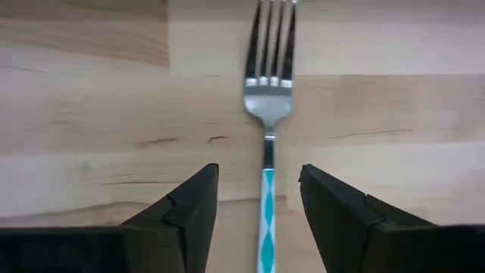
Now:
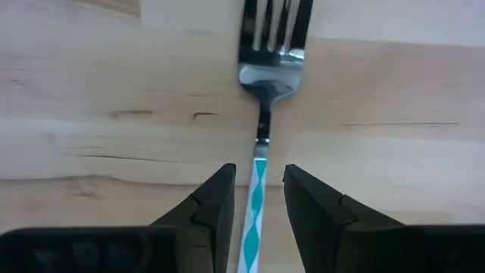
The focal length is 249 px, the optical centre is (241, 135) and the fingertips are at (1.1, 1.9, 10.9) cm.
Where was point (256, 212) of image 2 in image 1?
[269, 219]
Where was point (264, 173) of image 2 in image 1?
[272, 182]
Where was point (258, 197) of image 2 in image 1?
[269, 206]
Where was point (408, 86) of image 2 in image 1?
[371, 104]
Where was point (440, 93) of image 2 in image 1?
[397, 108]
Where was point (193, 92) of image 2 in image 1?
[209, 121]
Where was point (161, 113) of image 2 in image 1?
[182, 139]
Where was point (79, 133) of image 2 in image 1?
[111, 162]
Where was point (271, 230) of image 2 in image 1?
[285, 238]
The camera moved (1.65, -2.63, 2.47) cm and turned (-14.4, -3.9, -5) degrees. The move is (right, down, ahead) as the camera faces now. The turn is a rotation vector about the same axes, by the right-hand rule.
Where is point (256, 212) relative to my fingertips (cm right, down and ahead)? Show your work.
Same point in image 1: (269, 219)
Lens distortion: small
Without the rotation = (269, 219) rotated by (14.4, 3.9, 5) degrees = (280, 157)
Parallax in y = 157 − 212 = -55 px
Pixels from centre = 157 − 135 = 22 px
Depth = (focal length × move down − pixels from centre × move ahead) ÷ parallax = (249 × (-2.63) − 22 × 2.47) ÷ (-55) = (-654.87 − 54.34) ÷ (-55) = -709.21 ÷ (-55) = 12.9 cm
Right of the camera = (x − centre x) × depth ÷ focal length = (256 − 241) × 12.9 ÷ 249 = 0.8 cm
Down from the camera = (y − centre y) × depth ÷ focal length = (212 − 135) × 12.9 ÷ 249 = 4.0 cm
From the fingertips = (right, down, depth) − fingertips = (0.8, 4.0, 12.9) − (1.1, 1.9, 10.9) = (-0.3, 2.1, 2.0) cm
Between the fingers? no
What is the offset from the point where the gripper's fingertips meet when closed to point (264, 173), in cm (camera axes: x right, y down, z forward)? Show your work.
Same point in image 1: (272, 182)
Lens distortion: small
Without the rotation = (272, 182) rotated by (14.4, 3.9, 5) degrees = (287, 122)
Parallax in y = 122 − 173 = -51 px
Pixels from centre = 122 − 135 = -13 px
Depth = (focal length × move down − pixels from centre × move ahead) ÷ parallax = (249 × (-2.63) − (-13) × 2.47) ÷ (-51) = (-654.87 − (-32.11)) ÷ (-51) = -622.76 ÷ (-51) = 12.2 cm
Right of the camera = (x − centre x) × depth ÷ focal length = (264 − 241) × 12.2 ÷ 249 = 1.1 cm
Down from the camera = (y − centre y) × depth ÷ focal length = (173 − 135) × 12.2 ÷ 249 = 1.9 cm
From the fingertips = (right, down, depth) − fingertips = (1.1, 1.9, 12.2) − (1.1, 1.9, 10.9) = (0.0, 0.0, 1.3) cm
Between the fingers? maybe
